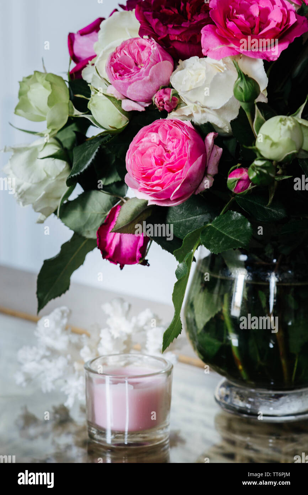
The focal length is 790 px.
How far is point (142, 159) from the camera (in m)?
0.55
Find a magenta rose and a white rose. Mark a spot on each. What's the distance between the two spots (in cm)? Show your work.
Magenta rose: pixel (170, 162), depth: about 54.1 cm
White rose: pixel (213, 88), depth: about 53.7 cm
Offset across the image: about 5.8 cm
Depth offset = 54.1 - 53.7 = 0.4 cm
Straight-line distance = sqrt(offset across the image^2 + depth offset^2) = sqrt(5.8^2 + 0.4^2) = 5.8 cm
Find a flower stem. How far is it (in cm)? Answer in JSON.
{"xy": [232, 337], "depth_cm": 64.3}
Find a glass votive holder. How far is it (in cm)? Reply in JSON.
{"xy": [128, 399], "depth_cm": 61.9}
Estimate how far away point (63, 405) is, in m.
0.70
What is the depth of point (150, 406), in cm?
62.4
